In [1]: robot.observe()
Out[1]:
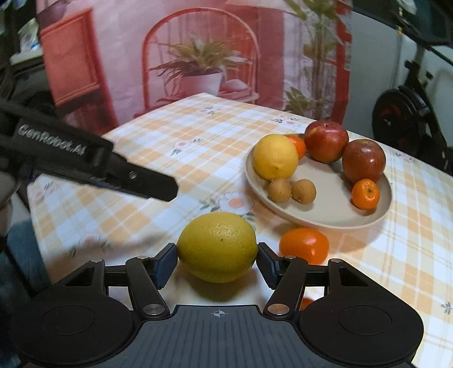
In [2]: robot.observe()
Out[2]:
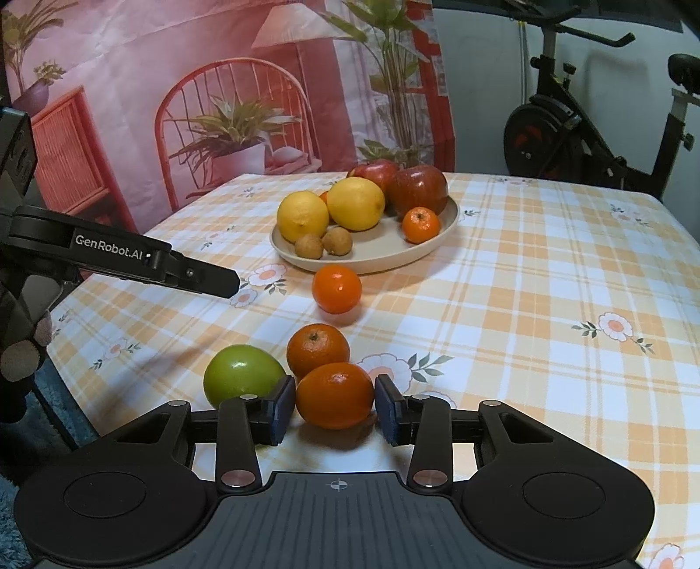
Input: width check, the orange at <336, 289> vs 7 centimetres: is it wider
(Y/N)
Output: N
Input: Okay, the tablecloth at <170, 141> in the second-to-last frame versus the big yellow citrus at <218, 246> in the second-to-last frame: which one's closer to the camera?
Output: the big yellow citrus
